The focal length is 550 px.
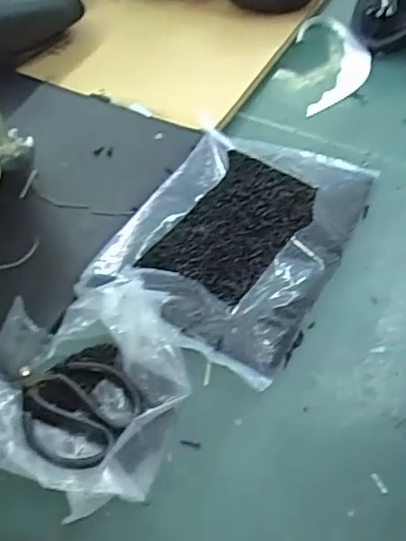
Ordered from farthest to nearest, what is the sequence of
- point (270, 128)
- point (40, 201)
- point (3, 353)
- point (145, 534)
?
1. point (270, 128)
2. point (40, 201)
3. point (3, 353)
4. point (145, 534)

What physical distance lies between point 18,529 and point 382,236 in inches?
18.07

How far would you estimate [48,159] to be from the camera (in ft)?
2.227

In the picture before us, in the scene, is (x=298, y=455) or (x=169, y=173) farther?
(x=169, y=173)

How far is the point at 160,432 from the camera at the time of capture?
48.2cm

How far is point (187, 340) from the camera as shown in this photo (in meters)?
0.524

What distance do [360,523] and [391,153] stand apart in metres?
0.439

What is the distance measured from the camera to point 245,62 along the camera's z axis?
0.994 meters

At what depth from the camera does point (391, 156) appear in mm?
680

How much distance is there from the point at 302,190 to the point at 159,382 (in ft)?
0.912

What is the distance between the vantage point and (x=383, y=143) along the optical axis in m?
0.696

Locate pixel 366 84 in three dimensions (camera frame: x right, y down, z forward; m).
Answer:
(0.220, -0.250, 0.768)

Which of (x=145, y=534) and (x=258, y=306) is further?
(x=258, y=306)

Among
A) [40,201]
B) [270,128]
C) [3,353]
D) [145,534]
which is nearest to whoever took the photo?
[145,534]

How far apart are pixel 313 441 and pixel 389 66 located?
553mm

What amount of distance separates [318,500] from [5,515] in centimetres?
26.1

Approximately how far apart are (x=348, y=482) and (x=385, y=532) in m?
0.048

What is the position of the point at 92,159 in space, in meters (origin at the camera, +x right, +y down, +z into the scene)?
(-0.135, -0.134, 0.685)

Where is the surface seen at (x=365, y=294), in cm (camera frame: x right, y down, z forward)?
(16.5, 2.5, 56.2)

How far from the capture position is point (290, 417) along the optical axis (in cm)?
48.9

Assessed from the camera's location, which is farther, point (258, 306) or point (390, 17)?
point (390, 17)

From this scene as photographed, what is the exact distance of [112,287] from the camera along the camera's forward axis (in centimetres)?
52.6

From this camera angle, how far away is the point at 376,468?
1.498 feet
